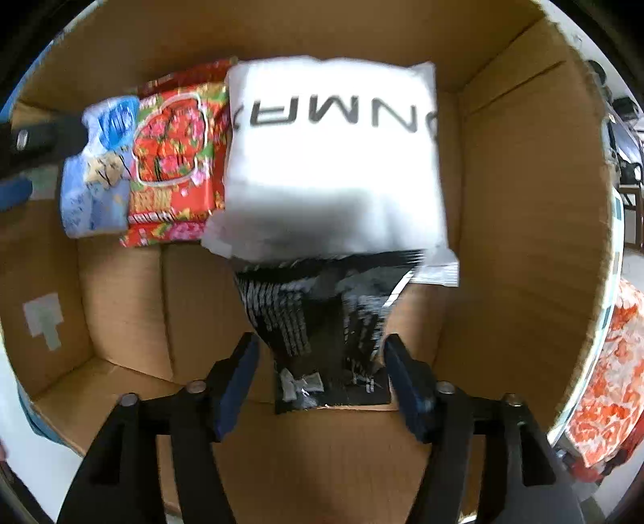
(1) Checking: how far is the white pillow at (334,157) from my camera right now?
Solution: 7.2 centimetres.
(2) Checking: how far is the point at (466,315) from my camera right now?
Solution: 12.7 centimetres.
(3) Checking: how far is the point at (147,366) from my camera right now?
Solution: 16.5 centimetres.
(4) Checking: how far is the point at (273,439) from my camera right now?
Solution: 13.6 centimetres.
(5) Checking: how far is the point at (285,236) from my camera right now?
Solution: 9.1 centimetres.
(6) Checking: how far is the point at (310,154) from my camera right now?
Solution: 7.2 centimetres.
